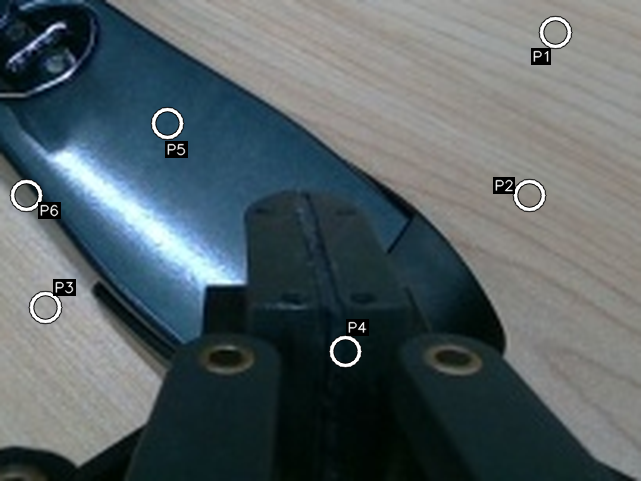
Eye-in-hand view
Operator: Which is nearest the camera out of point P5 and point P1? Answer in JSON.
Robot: {"estimate": "point P5"}
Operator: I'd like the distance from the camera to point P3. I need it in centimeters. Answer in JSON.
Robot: {"estimate_cm": 12.8}
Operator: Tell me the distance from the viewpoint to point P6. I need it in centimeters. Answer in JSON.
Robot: {"estimate_cm": 13.9}
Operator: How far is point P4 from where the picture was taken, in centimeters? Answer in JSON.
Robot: {"estimate_cm": 7.6}
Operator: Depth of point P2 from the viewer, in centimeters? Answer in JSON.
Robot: {"estimate_cm": 14.1}
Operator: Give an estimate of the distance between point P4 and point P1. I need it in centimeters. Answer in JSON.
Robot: {"estimate_cm": 11.4}
